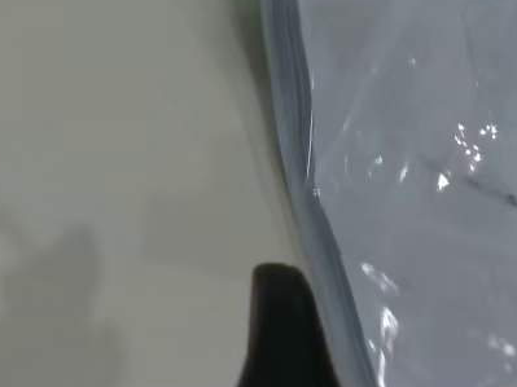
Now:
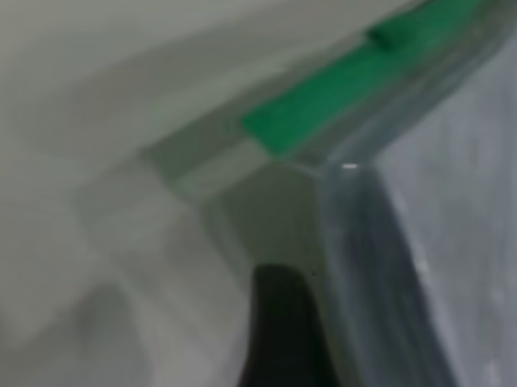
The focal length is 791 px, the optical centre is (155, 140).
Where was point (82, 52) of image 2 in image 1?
out of view
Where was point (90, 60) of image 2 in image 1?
out of view
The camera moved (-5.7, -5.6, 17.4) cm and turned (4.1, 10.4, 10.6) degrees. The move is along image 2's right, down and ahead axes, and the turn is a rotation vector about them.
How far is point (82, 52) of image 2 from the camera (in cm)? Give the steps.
In image 1: out of view, so can't triangulate
Estimated depth ~ 18.2 cm
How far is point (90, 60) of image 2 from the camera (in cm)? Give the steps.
In image 1: out of view, so can't triangulate
Estimated depth ~ 18.2 cm
